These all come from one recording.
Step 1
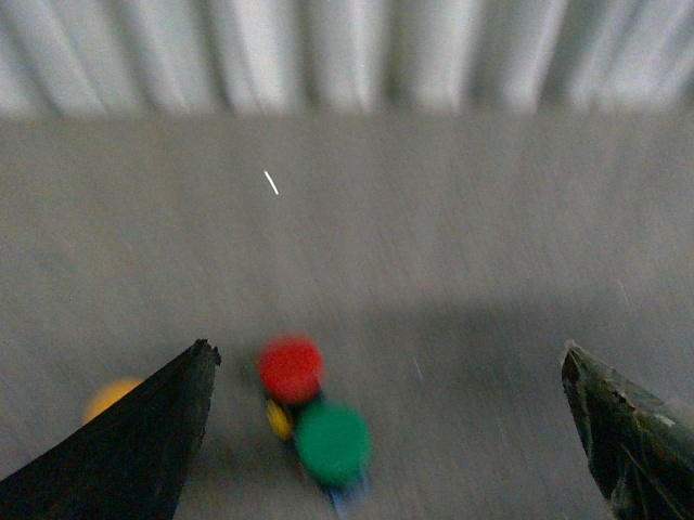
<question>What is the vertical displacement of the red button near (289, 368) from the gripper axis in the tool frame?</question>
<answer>down: 4.3 inches</answer>
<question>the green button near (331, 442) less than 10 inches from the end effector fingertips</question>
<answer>yes</answer>
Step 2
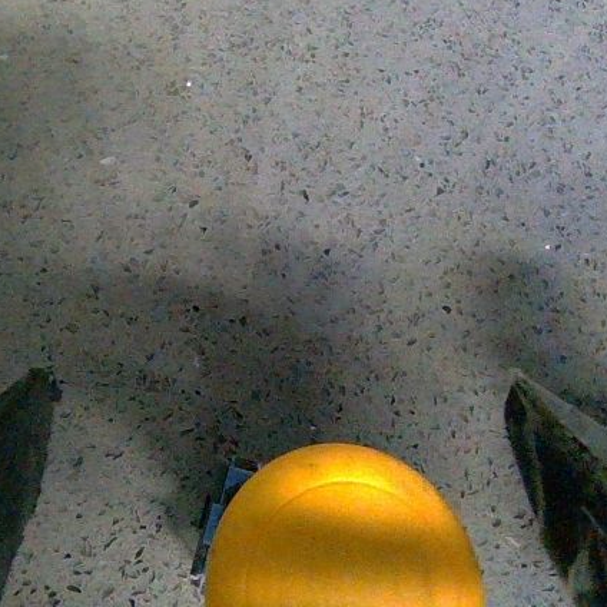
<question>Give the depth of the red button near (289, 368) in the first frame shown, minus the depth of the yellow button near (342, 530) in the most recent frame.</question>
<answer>7.0 inches</answer>
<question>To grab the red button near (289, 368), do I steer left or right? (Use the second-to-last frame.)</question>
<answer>left</answer>
